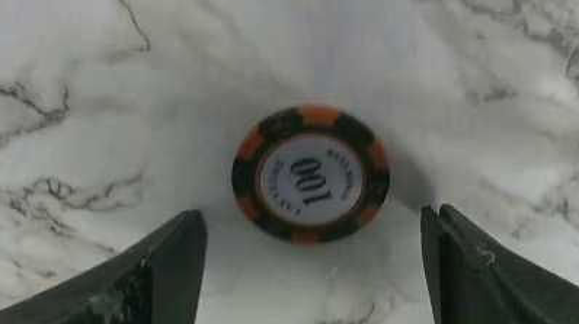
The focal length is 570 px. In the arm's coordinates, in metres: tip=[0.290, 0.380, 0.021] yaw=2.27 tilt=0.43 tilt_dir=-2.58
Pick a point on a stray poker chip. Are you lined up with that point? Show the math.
Stray poker chip: pixel (310, 175)
Spot straight below the gripper: (319, 213)
Error right in the image ≈ -0.002 m
Error up in the image ≈ 0.012 m
Image right, in the arm's axes = (cos(yaw), sin(yaw)) = (cos(2.27), sin(2.27)) = (-0.644, 0.765)
Image up, in the arm's axes = (-sin(yaw), cos(yaw)) = (-0.765, -0.644)
Move = error right × image right + error up × image up = -0.002 × (-0.644, 0.765) + 0.012 × (-0.765, -0.644) = (-0.008, -0.009) m
Target = tip + move = (0.290, 0.380) + (-0.008, -0.009) = (0.282, 0.371) m
Distance to move = √((-0.008)² + (-0.009)²) = 0.012 m
Lined up (within 0.02 m)? 0.012 < 0.02, so yes
